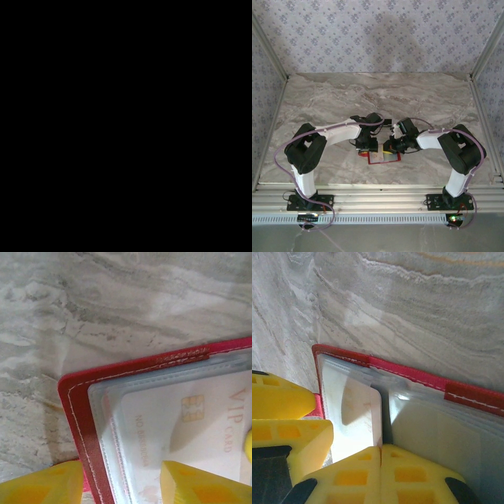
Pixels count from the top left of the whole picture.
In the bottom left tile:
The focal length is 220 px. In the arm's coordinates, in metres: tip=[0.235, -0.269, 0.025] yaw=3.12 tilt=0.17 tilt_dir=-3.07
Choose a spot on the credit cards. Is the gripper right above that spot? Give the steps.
Credit cards: pixel (184, 434)
Spot straight below the gripper: (120, 466)
Error right in the image ≈ 0.028 m
Error up in the image ≈ 0.015 m
Image right, in the arm's axes = (cos(yaw), sin(yaw)) = (cos(3.12), sin(3.12)) = (-1.000, 0.022)
Image up, in the arm's axes = (-sin(yaw), cos(yaw)) = (-0.022, -1.000)
Move = error right × image right + error up × image up = 0.028 × (-1.000, 0.022) + 0.015 × (-0.022, -1.000) = (-0.028, -0.014) m
Target = tip + move = (0.235, -0.269) + (-0.028, -0.014) = (0.207, -0.283) m
Distance to move = √((-0.028)² + (-0.014)²) = 0.031 m
Lined up (within 0.02 m)? 0.031 ≥ 0.02, so no
